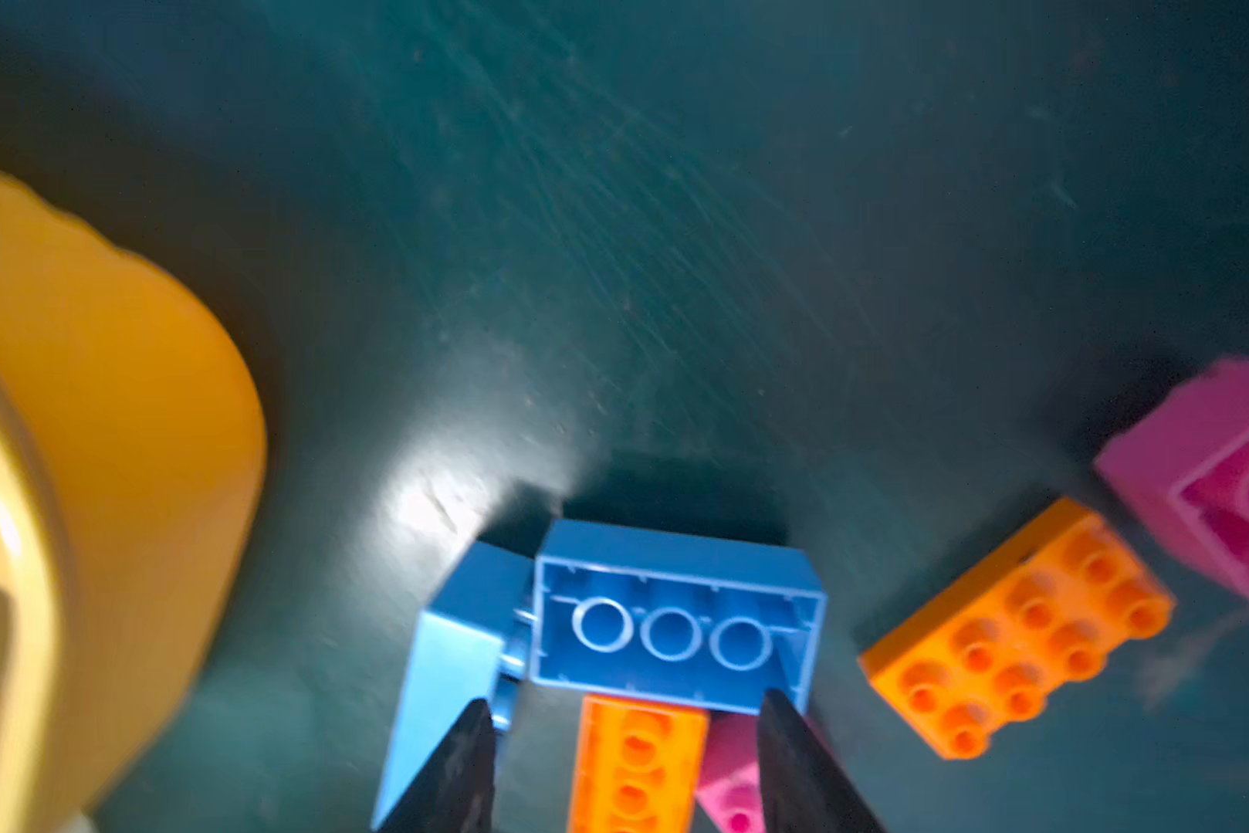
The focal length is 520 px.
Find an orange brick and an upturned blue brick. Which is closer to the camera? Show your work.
Orange brick: at (631, 794), depth ~ 14.9 cm
Upturned blue brick: at (676, 617), depth ~ 12.6 cm
Comparison: 12.6 < 14.9
Closer to the camera: upturned blue brick
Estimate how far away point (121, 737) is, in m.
0.118
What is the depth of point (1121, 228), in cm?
11.3
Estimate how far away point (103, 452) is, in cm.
8.7
